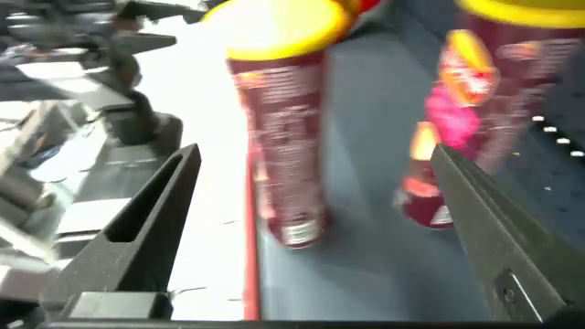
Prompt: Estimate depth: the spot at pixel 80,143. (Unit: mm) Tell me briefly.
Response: The z-distance from the camera to the spot at pixel 80,143 is 1847 mm.

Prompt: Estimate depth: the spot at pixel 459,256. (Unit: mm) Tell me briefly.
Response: The z-distance from the camera to the spot at pixel 459,256 is 261 mm.

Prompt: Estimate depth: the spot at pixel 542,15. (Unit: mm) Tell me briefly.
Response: The z-distance from the camera to the spot at pixel 542,15 is 145 mm.

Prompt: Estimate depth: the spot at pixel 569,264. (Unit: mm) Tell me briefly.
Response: The z-distance from the camera to the spot at pixel 569,264 is 70 mm.

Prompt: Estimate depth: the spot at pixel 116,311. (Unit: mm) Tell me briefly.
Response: The z-distance from the camera to the spot at pixel 116,311 is 61 mm.

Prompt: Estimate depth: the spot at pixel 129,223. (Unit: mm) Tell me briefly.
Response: The z-distance from the camera to the spot at pixel 129,223 is 86 mm.

